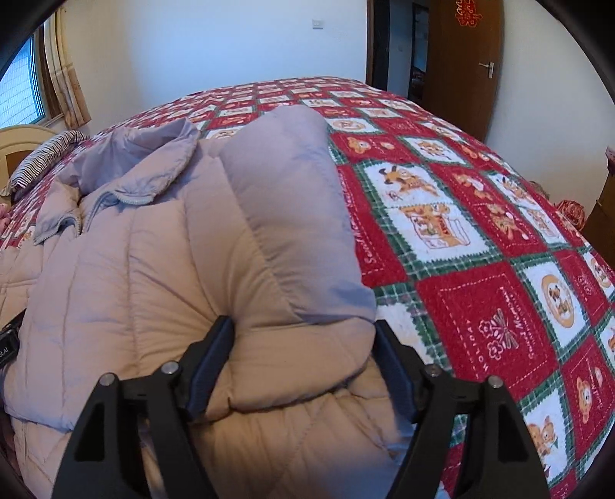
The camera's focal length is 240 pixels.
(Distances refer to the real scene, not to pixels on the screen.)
[request] How far off is point (263, 329) from point (333, 199)?
[reply] approximately 0.064 meters
[request] Does point (413, 258) appear closer to the camera than point (296, 362) in this picture?
[reply] no
[request] What is the true 3D distance from point (413, 258) to point (332, 208)?
[reply] approximately 0.078 meters
[request] At what distance from the camera does point (332, 208) appear?
[reply] approximately 0.101 meters
[request] From this vantage point, how far off is point (327, 397)?
[reply] approximately 0.078 meters
[request] Estimate how far from the lens point (263, 329) is.
[reply] approximately 0.091 meters
[request] Distance of point (327, 397) relative to point (269, 306)?
[reply] approximately 0.042 meters
